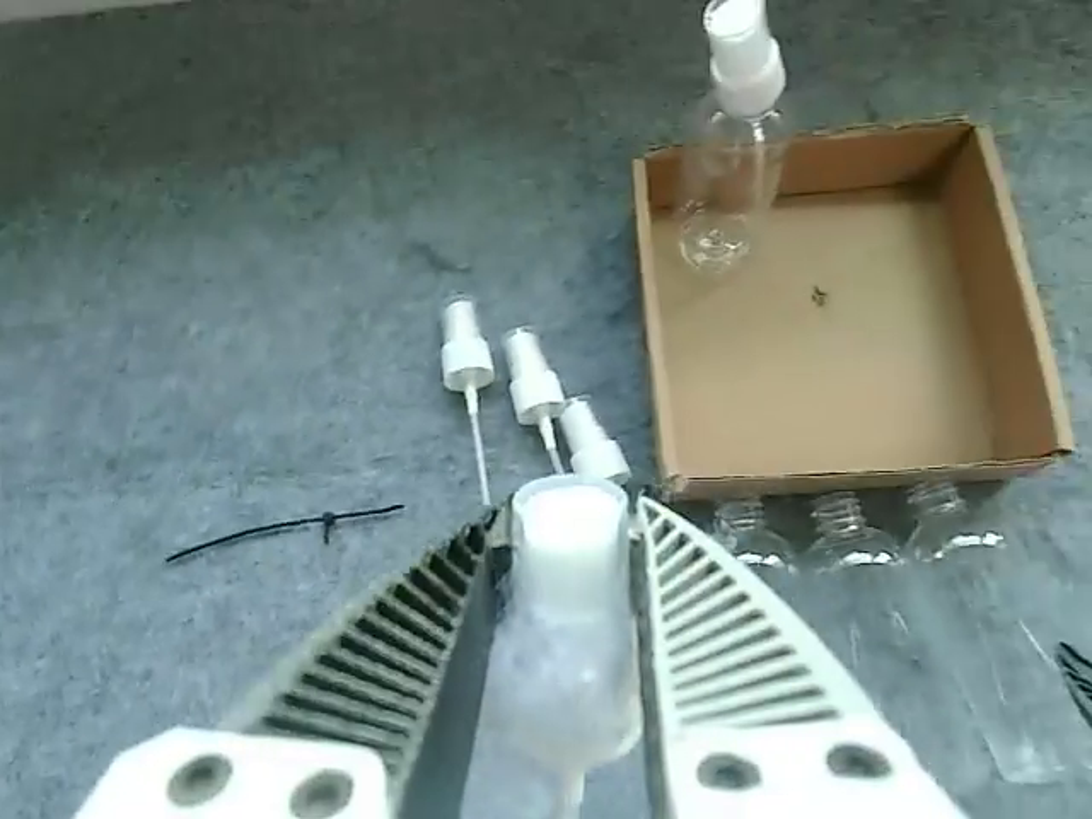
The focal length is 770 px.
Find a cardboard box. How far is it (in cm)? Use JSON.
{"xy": [874, 350], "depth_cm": 34.3}
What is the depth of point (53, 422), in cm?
37.2
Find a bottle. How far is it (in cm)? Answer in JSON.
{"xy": [734, 157], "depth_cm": 29.2}
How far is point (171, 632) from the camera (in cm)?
33.4
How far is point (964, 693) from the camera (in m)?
0.297
